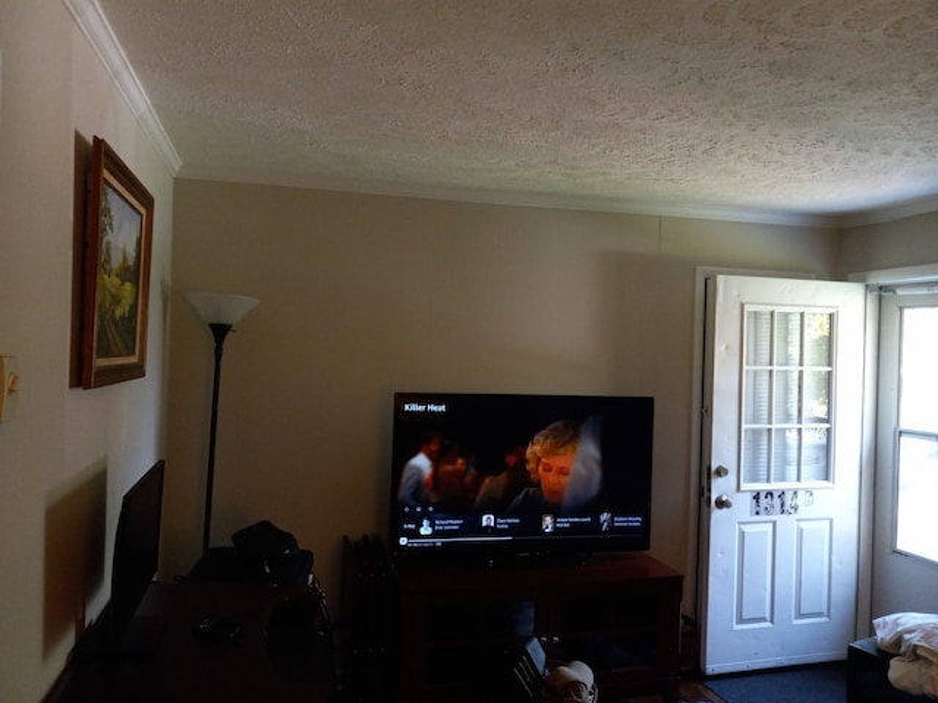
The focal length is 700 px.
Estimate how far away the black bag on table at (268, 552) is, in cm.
277.5
